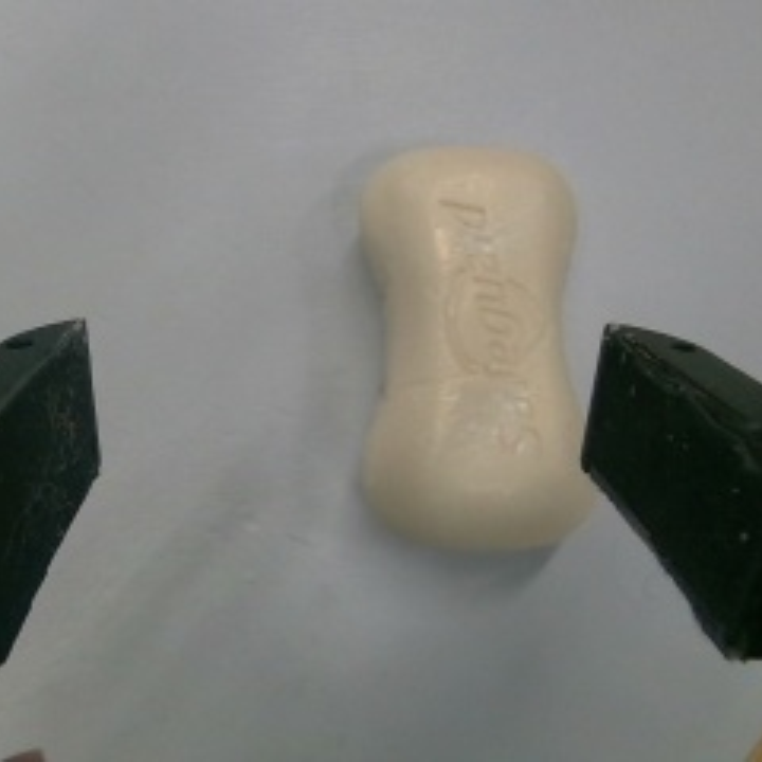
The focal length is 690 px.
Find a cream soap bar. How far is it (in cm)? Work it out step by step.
Location: (474, 360)
Edge pixels: (473, 147), (478, 550)
Apparent size = √((478 − 473)² + (550 − 147)²) = 403 px
Physical size ≈ 9.1 cm
Depth = focal length × physical size ÷ apparent size = 690 × 9.1 ÷ 403 = 15.6 cm
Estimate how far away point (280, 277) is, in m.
0.181
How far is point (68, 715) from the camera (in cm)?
15.7
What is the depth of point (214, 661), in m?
0.160
